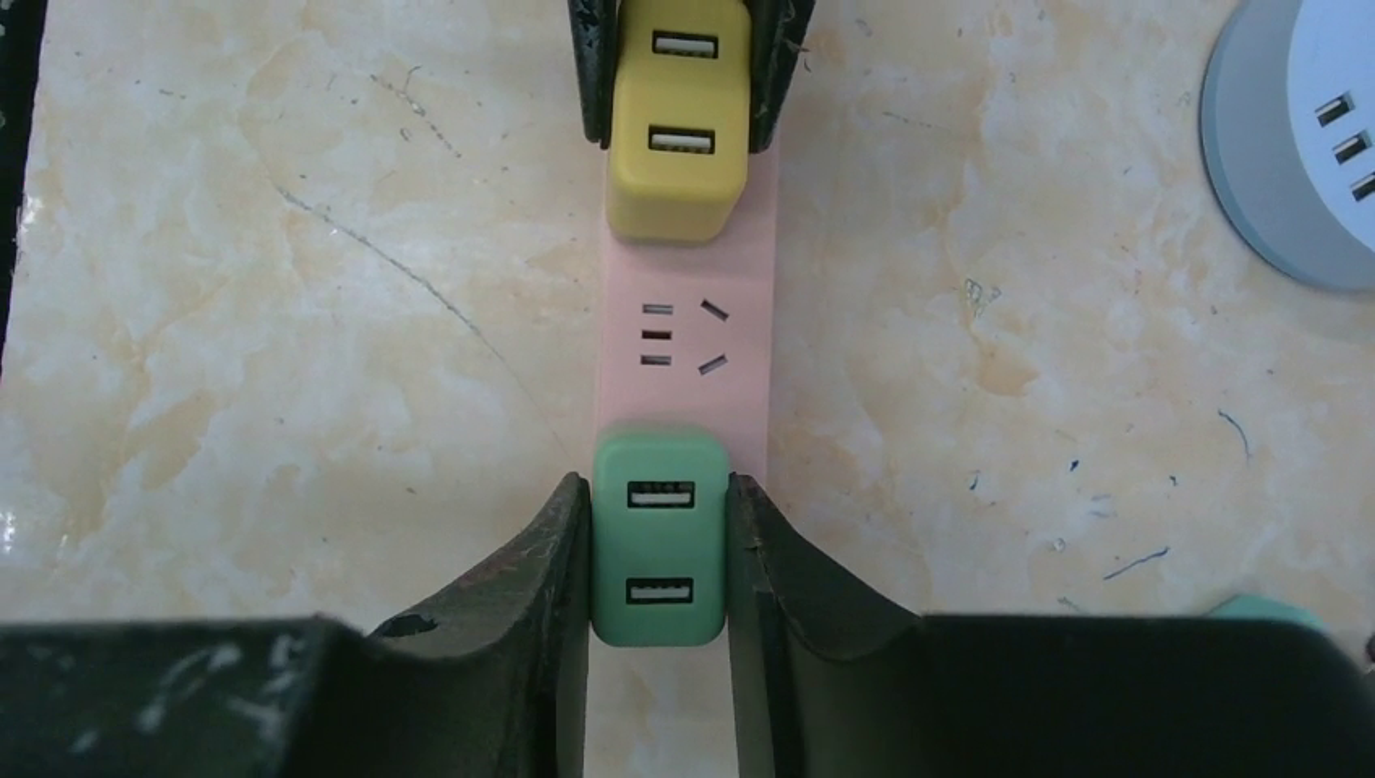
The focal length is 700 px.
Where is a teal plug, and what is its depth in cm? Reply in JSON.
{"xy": [660, 469], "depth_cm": 12.9}
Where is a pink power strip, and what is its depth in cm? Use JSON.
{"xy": [685, 292], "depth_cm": 17.5}
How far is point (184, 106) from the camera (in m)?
0.186
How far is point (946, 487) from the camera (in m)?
0.214
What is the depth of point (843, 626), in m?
0.073
